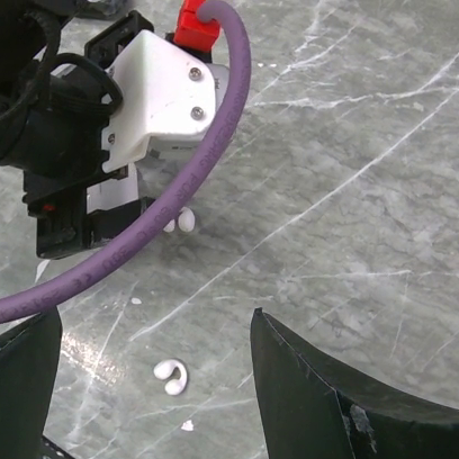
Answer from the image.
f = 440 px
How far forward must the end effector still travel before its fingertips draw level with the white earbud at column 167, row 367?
7.9 cm forward.
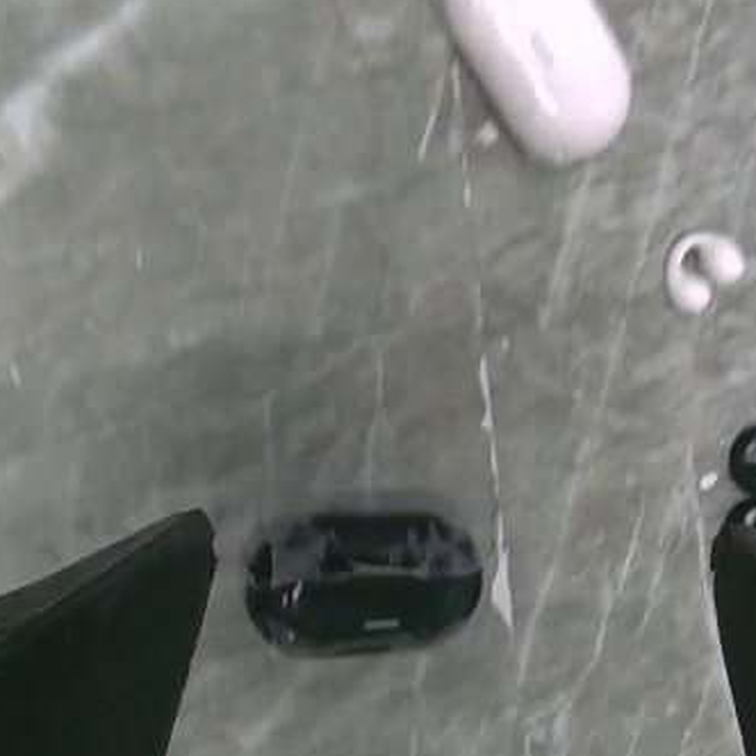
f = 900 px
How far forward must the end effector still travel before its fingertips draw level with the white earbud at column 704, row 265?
15.0 cm forward.
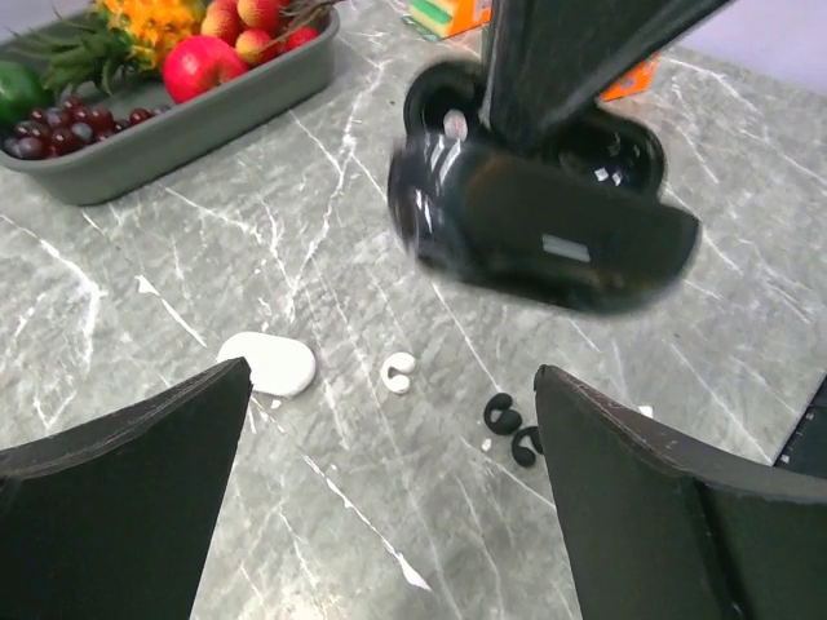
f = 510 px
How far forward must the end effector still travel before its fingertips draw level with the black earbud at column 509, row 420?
6.9 cm forward.
